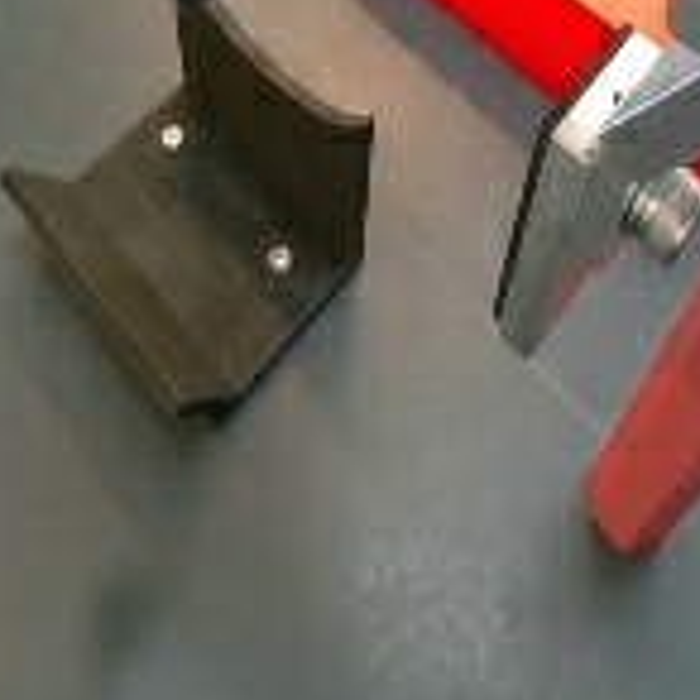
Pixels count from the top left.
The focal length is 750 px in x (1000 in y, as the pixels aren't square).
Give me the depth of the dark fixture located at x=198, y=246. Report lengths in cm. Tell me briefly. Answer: Roughly 33.6 cm.
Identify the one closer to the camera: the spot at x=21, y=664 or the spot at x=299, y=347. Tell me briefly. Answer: the spot at x=21, y=664
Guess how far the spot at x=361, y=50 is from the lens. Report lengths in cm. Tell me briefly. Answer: I'd say 39.8 cm.
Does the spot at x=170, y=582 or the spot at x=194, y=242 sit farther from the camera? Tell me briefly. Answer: The spot at x=194, y=242 is the more distant one.
